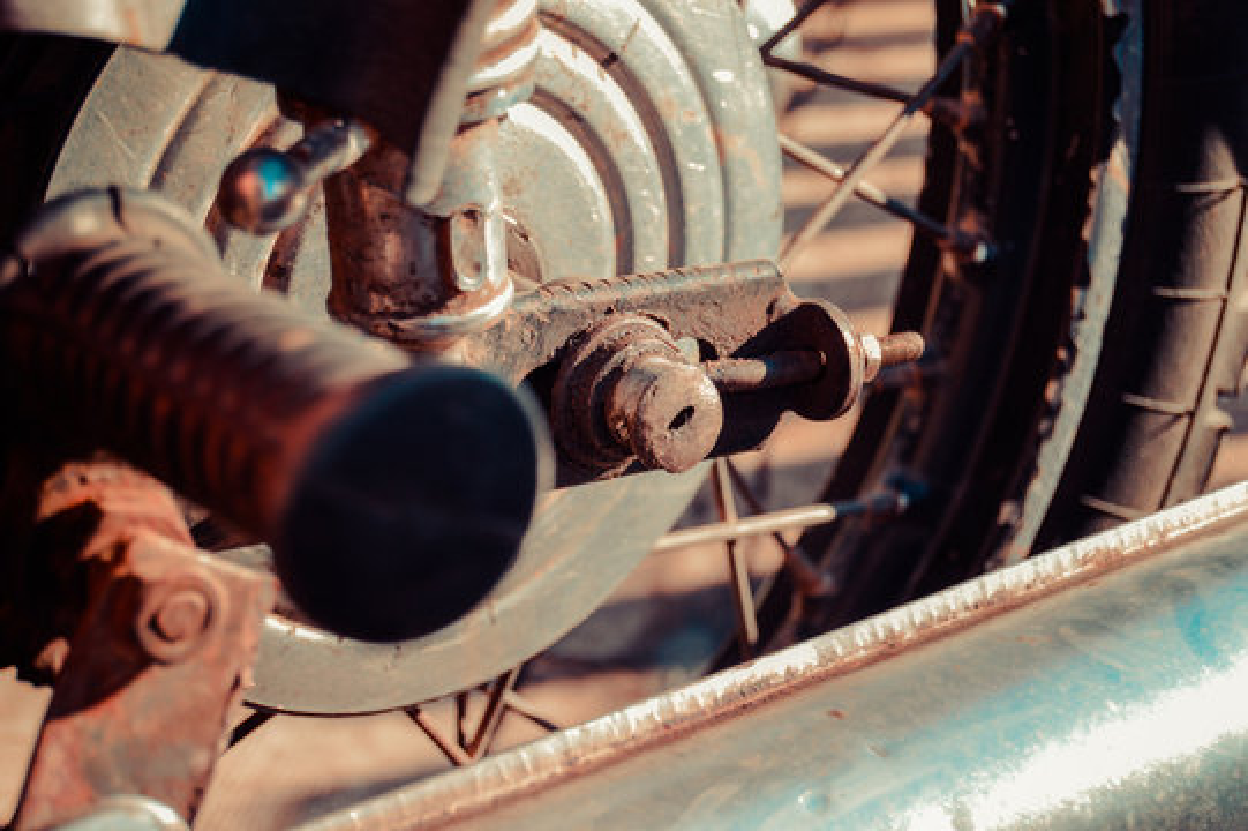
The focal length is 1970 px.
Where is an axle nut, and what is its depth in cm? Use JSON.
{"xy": [633, 400], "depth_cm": 43.4}
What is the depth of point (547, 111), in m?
0.505
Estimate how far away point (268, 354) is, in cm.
31.6
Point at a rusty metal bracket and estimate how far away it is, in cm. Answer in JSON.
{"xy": [663, 331], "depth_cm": 46.0}
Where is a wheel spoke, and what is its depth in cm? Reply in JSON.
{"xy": [886, 201], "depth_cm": 64.2}
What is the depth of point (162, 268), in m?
0.338
